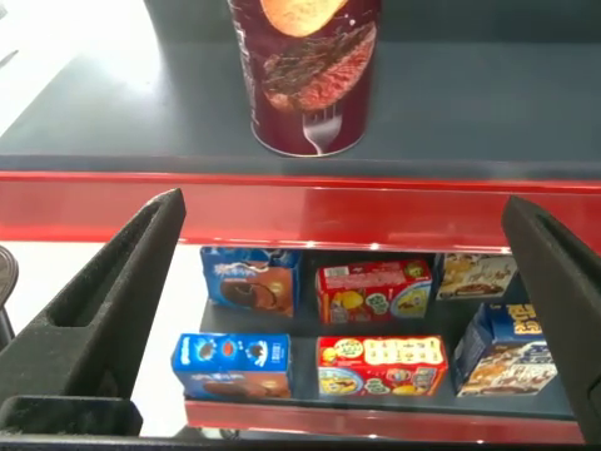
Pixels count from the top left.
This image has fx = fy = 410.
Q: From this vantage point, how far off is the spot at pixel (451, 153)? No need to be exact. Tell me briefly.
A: Along the camera's viewing axis, the spot at pixel (451, 153) is 19cm out.
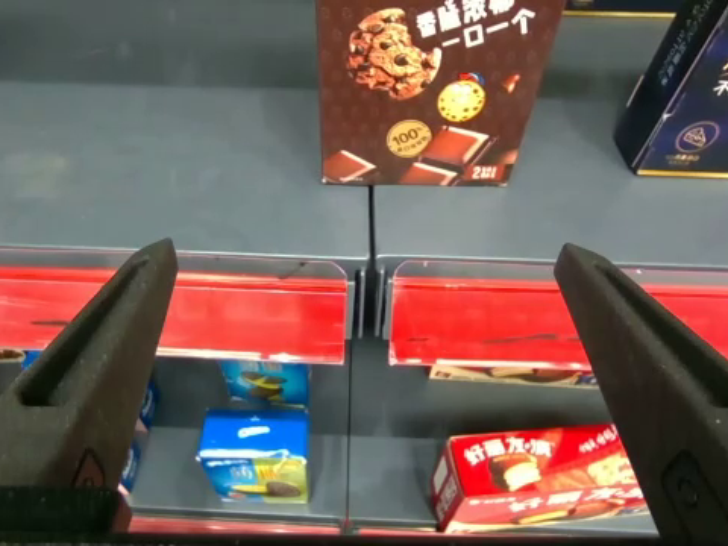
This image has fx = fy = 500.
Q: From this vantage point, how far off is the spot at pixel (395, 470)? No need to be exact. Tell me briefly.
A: Along the camera's viewing axis, the spot at pixel (395, 470) is 59cm out.
